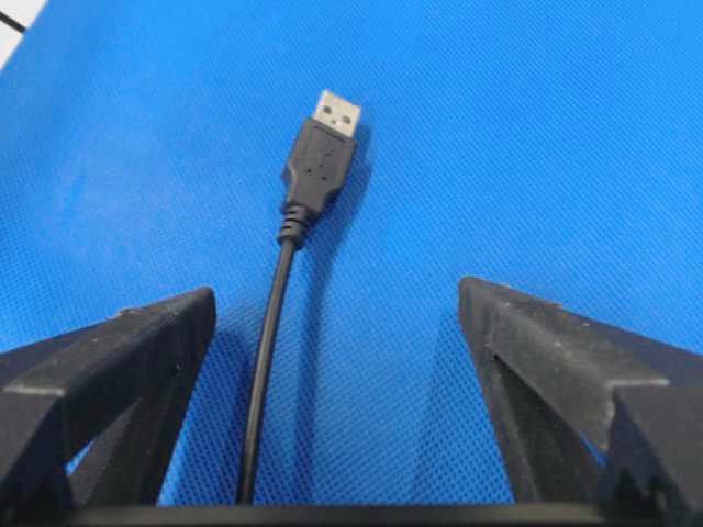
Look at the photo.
(1) From the camera, how far is the plug at column 321, row 154? I need it in cm. Answer in a sentence.
Solution: The z-distance from the camera to the plug at column 321, row 154 is 17cm.
(2) From the camera, how far is the spot at column 393, row 399? I need it in cm. Answer in a sentence.
Solution: The z-distance from the camera to the spot at column 393, row 399 is 16cm.
(3) From the camera, how far is the spot at column 300, row 102? I need it in cm. Answer in a sentence.
Solution: The z-distance from the camera to the spot at column 300, row 102 is 20cm.
